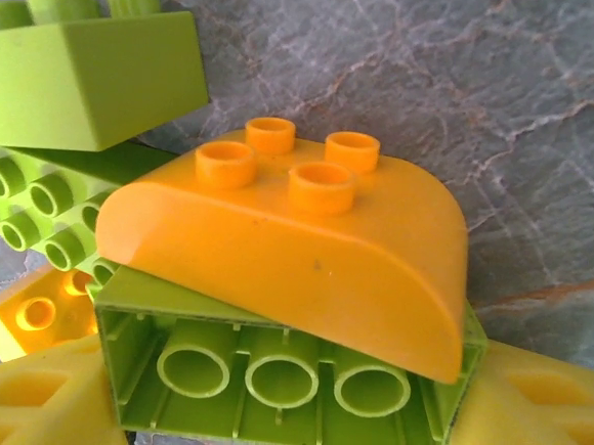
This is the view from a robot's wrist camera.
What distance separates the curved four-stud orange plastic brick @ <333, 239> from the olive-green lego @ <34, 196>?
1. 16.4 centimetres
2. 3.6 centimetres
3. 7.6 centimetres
3.

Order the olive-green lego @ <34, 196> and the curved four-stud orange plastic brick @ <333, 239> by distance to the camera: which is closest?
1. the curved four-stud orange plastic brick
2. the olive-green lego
1.

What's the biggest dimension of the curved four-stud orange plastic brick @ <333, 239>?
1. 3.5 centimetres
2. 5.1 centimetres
2.

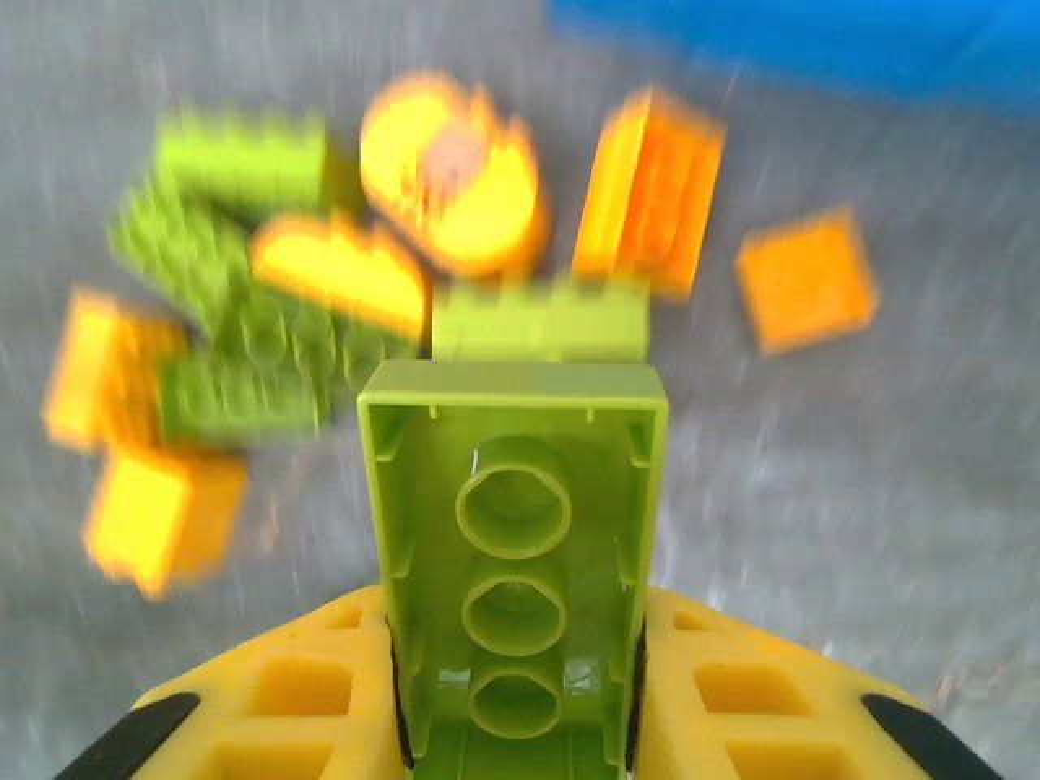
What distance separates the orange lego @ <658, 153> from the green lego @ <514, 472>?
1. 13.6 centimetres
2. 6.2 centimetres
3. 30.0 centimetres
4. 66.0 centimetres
1.

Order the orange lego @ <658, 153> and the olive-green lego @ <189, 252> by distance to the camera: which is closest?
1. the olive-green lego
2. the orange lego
2.

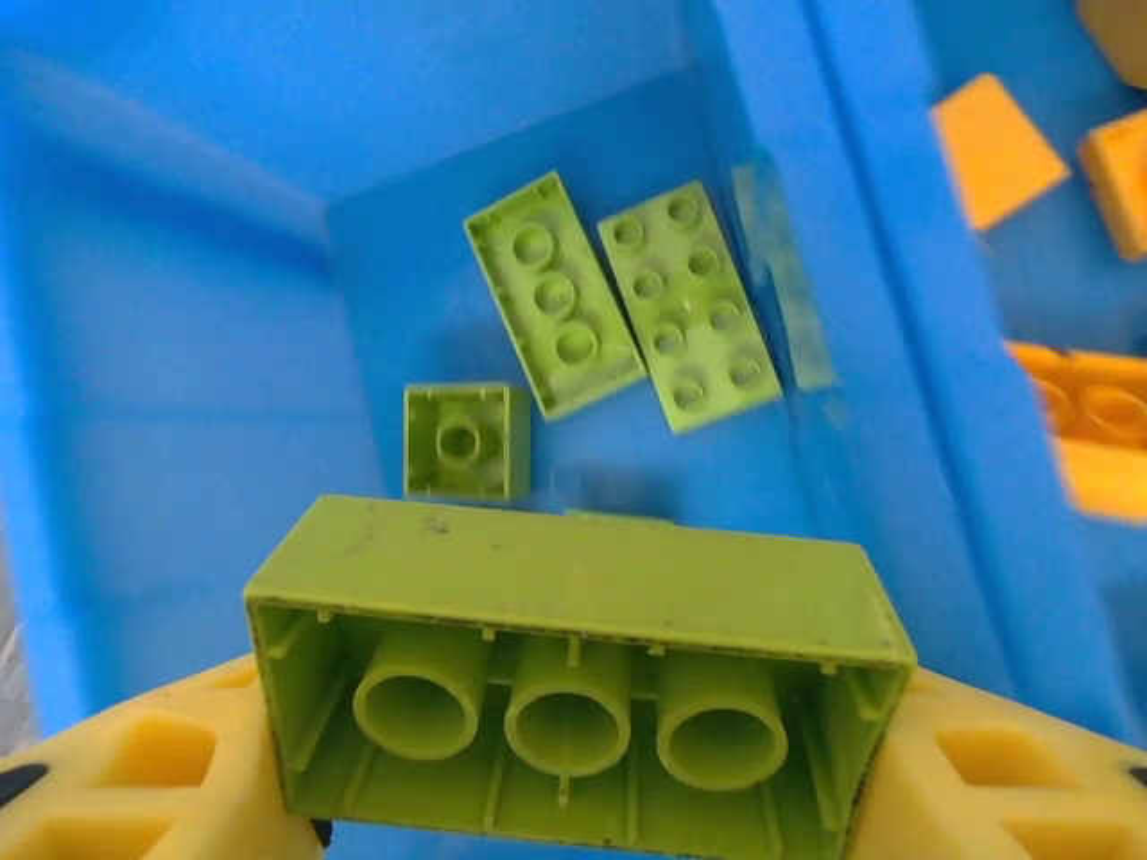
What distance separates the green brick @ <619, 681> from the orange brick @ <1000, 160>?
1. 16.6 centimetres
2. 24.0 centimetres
1.

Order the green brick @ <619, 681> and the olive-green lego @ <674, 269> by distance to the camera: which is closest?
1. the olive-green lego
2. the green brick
2.

